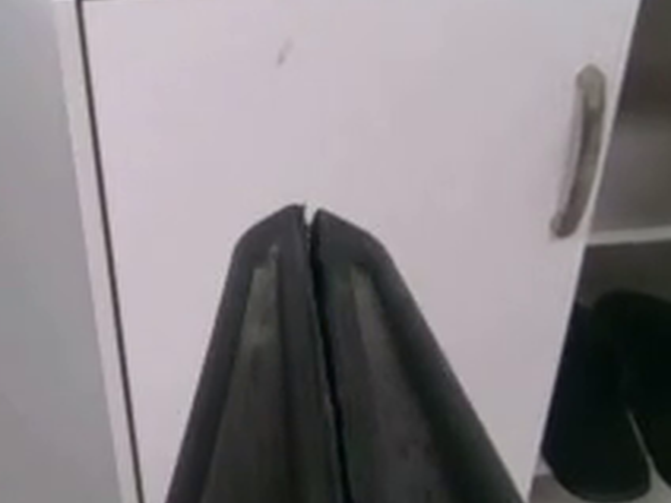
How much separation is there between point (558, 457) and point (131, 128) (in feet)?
1.222

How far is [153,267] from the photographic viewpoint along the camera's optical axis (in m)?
0.459

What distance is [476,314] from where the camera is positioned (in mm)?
505

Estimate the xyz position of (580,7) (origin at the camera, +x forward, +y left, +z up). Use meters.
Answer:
(0.424, -0.095, 0.096)

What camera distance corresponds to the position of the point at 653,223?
0.560m

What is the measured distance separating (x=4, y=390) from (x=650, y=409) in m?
0.477

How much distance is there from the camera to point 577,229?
48.6 cm

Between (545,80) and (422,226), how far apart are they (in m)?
0.082

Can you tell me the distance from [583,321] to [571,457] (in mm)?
125

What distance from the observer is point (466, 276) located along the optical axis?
0.492 meters

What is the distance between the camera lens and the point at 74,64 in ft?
1.307

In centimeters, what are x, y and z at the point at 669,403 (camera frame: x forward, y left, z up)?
(68.8, -21.2, -9.8)

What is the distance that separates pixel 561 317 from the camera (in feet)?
1.694

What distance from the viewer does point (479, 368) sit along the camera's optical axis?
1.729 ft

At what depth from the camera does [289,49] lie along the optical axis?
41.0cm

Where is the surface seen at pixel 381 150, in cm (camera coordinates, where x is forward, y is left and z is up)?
(44.4, -1.8, 4.3)

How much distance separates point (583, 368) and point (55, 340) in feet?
1.267
